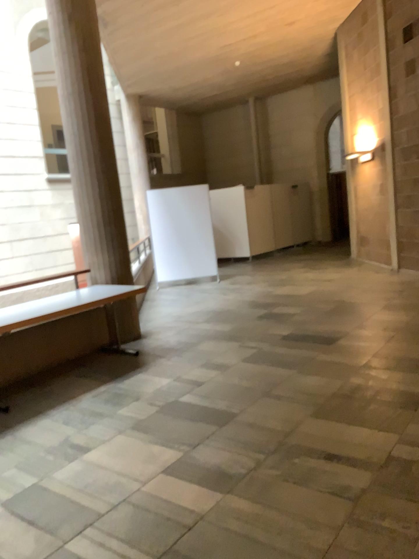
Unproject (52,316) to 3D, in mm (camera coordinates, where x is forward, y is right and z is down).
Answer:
(4082, -1374, 337)

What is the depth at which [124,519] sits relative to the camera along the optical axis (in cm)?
228

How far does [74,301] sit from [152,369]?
993 mm

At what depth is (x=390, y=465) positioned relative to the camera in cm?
249

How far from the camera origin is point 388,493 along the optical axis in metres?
2.26

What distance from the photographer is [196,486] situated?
2.49 m

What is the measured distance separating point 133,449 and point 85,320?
217cm

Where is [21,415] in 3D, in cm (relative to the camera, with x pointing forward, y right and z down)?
(371, -149, 108)

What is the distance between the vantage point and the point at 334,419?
10.1 feet

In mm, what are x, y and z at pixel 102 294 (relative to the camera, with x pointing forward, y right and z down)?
(4676, -1074, 169)

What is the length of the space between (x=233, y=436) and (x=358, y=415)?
84cm

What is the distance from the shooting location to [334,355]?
14.1 feet

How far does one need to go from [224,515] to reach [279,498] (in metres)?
0.29

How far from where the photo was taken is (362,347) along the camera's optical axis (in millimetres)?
4434

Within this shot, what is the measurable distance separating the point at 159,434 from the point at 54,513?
88cm

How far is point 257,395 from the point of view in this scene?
360cm

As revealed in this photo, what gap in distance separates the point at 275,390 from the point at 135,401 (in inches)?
43.5

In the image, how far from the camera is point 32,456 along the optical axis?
119 inches
